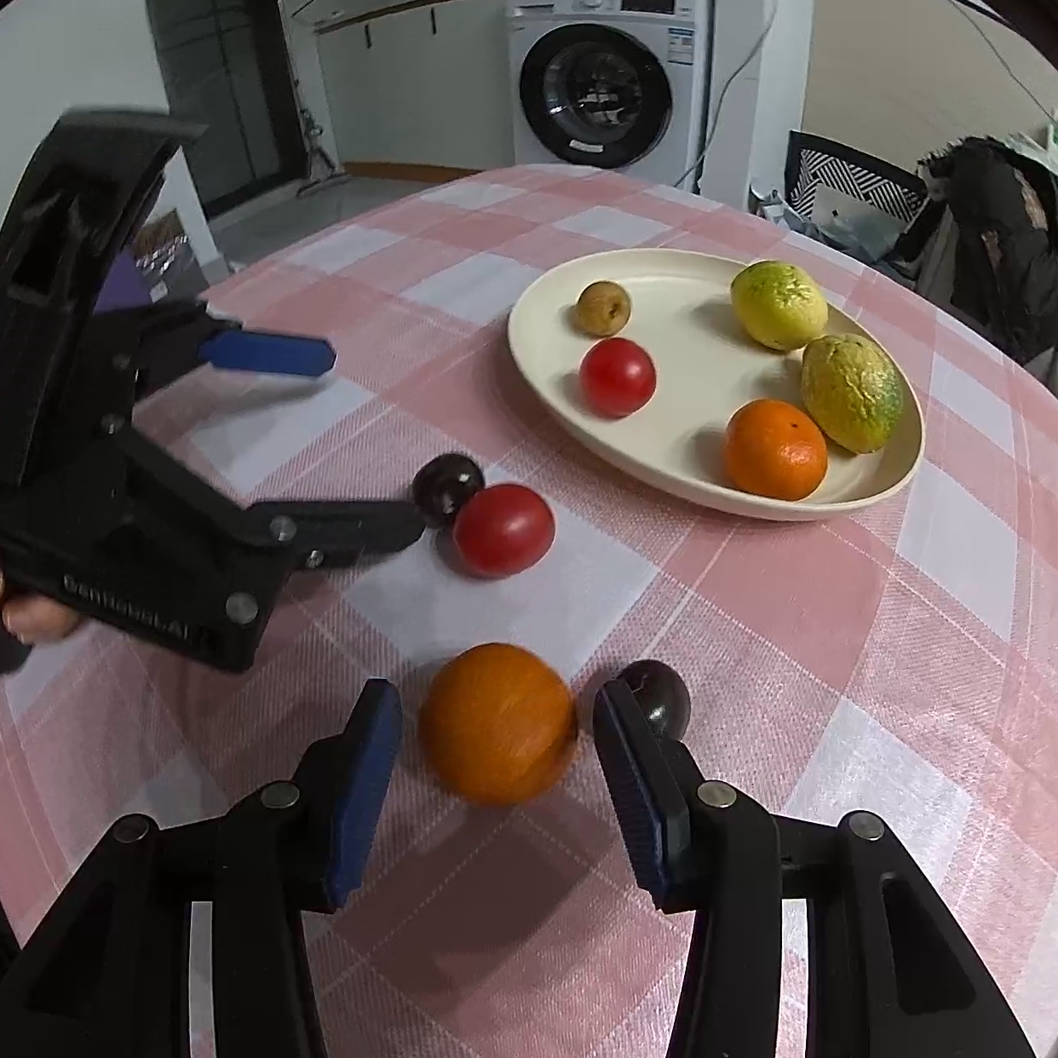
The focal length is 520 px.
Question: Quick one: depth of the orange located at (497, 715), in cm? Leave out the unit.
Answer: 11.1

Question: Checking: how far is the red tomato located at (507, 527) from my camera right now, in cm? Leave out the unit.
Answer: 15.4

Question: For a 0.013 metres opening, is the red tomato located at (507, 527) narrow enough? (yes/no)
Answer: No

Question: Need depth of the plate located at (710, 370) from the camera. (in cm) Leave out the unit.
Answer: 22.2

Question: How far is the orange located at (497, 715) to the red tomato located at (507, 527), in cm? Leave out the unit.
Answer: 6.2

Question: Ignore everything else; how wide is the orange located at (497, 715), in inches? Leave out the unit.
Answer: 1.4

